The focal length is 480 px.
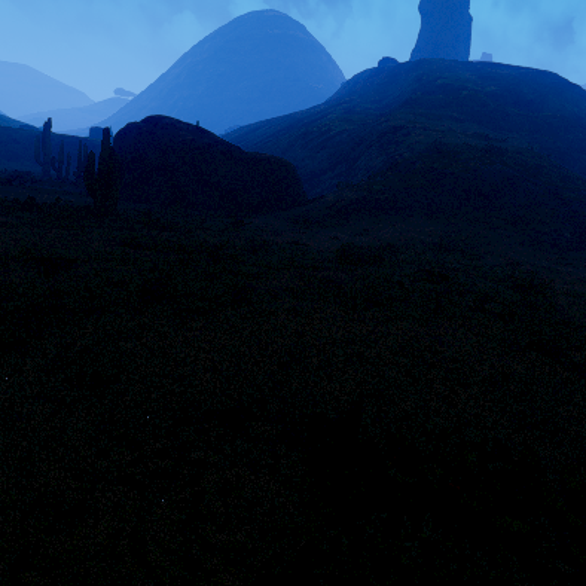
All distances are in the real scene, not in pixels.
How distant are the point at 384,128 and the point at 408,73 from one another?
35.2 meters

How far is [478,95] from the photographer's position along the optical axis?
179 ft

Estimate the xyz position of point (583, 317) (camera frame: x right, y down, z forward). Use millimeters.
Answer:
(6119, 548, 9369)

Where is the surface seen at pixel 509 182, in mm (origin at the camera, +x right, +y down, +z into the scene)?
(13922, -7101, 28689)

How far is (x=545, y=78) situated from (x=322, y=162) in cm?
4303

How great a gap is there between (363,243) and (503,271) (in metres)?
5.84

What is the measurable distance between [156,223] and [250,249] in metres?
4.24

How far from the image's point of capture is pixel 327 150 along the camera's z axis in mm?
47414

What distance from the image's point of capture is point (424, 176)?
27.9 metres

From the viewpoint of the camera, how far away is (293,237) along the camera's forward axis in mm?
17709

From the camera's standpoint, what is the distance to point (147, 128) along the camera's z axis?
1056 inches

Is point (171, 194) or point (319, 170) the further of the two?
point (319, 170)

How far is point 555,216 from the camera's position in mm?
26308

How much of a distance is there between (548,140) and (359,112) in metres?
25.0

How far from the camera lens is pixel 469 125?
4895cm

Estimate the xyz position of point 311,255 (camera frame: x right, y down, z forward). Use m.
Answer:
(0.55, -1.08, 13.52)

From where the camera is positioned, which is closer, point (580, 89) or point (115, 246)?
point (115, 246)

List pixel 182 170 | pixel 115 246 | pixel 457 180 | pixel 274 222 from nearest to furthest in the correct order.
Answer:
1. pixel 115 246
2. pixel 274 222
3. pixel 182 170
4. pixel 457 180

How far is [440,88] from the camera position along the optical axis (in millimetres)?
59428

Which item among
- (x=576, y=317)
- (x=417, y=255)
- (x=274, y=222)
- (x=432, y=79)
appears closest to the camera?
(x=576, y=317)

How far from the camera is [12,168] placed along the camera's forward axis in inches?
2004

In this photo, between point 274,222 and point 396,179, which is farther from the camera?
point 396,179

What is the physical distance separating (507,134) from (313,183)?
23.1m
